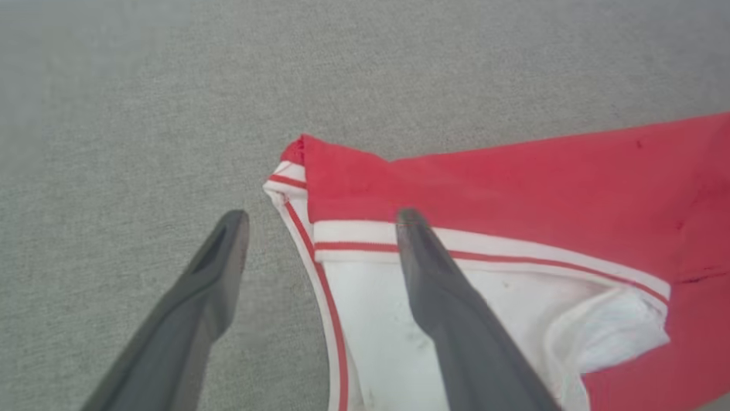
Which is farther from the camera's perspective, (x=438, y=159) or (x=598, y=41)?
(x=598, y=41)

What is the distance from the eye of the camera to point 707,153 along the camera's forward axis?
23.7 cm

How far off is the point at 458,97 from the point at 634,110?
12.7 cm

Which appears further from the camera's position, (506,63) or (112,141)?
(506,63)

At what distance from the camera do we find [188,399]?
0.225 ft

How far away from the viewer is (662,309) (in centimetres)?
19.4

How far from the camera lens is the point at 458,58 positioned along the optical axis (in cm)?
28.7

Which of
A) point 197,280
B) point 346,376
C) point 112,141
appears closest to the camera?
point 197,280

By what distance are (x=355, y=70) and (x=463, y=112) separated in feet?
0.27

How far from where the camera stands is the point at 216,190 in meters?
0.21

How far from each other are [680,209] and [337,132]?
206 mm

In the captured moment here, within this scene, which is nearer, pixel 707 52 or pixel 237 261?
pixel 237 261

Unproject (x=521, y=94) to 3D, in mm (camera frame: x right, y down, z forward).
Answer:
(111, -79, 271)

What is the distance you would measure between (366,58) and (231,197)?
0.482ft

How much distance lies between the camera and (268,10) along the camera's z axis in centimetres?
30.6

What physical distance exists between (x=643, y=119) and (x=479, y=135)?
12.4 cm

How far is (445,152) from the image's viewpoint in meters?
0.24

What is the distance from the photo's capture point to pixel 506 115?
26.0cm

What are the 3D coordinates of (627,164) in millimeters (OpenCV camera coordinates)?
(160, -25, 236)

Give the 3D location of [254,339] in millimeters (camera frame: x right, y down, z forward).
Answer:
(-53, 64, 179)

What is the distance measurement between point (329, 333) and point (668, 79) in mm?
319

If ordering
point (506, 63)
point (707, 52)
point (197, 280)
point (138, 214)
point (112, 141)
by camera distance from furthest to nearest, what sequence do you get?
point (707, 52) > point (506, 63) > point (112, 141) > point (138, 214) > point (197, 280)

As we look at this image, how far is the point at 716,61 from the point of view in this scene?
0.32 meters
